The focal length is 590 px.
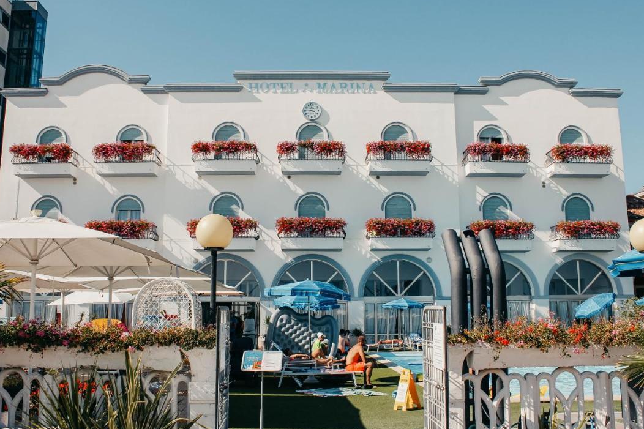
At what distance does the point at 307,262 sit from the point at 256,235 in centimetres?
231

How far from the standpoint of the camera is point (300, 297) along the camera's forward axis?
15695 mm

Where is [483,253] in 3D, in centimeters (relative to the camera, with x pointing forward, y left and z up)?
(738, -199, -48)

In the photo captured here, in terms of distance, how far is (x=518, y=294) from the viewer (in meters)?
23.6

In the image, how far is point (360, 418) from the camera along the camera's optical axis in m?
9.79

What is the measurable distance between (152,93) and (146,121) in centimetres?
118

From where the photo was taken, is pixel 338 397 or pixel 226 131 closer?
pixel 338 397

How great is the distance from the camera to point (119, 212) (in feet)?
76.2

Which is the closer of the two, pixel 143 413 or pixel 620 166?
pixel 143 413

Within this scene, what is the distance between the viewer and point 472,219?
78.3ft

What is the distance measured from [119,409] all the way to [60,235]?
2.59 metres

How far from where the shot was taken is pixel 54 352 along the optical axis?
602 centimetres

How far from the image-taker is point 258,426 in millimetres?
9119

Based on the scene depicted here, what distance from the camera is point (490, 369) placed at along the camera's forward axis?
614 cm

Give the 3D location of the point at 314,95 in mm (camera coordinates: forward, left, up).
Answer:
(24161, 316, 4862)

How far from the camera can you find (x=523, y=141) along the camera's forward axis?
24.5 meters

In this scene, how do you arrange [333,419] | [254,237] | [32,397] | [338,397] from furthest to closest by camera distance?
[254,237], [338,397], [333,419], [32,397]

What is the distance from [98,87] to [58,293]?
845 centimetres

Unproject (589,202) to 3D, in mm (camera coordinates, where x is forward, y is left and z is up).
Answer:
(24360, -10830, 504)

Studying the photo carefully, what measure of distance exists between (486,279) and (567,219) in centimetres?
1878

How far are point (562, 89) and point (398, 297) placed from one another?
11213mm

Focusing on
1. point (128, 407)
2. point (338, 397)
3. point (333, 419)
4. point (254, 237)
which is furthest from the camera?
point (254, 237)
